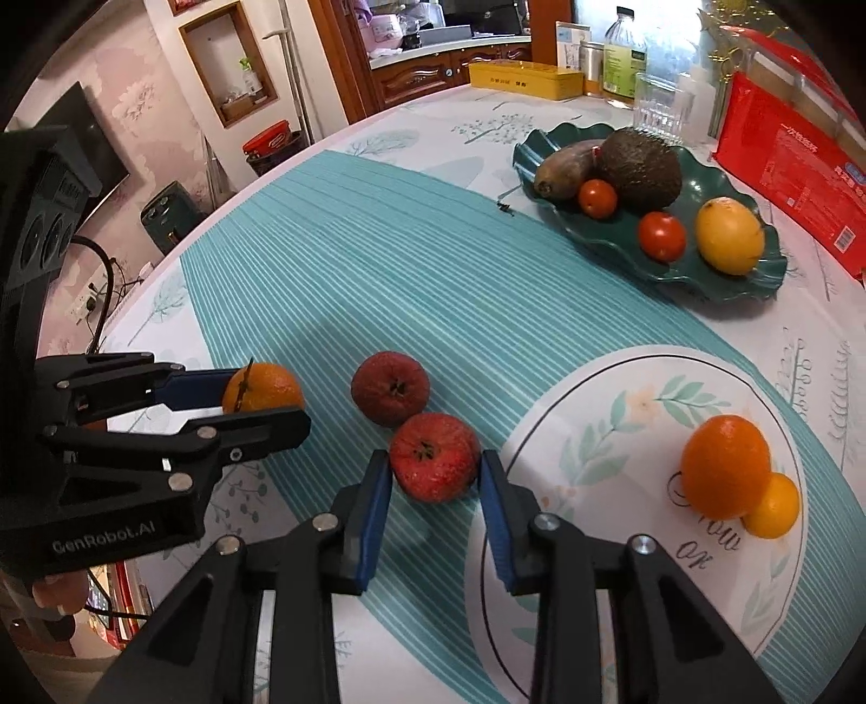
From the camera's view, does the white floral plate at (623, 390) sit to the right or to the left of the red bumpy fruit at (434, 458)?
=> Right
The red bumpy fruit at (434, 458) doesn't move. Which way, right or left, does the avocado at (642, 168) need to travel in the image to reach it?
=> Left
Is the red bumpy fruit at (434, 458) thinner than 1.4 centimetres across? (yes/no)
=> No
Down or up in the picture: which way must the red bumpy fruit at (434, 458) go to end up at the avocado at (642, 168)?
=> Up
